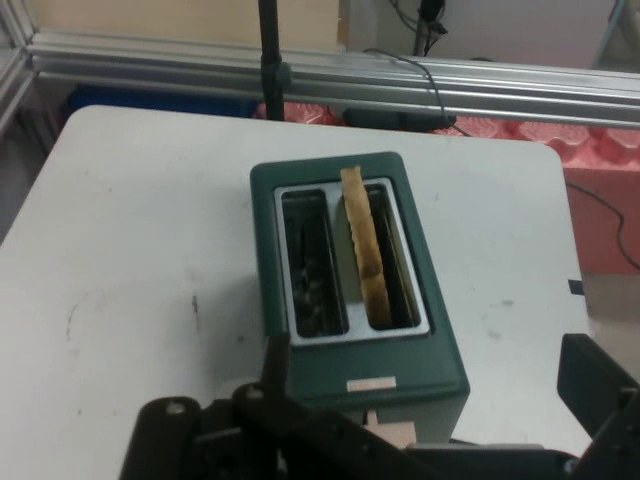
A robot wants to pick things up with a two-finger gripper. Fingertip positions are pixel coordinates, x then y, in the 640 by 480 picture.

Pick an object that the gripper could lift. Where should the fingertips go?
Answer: [[329, 237], [382, 229]]

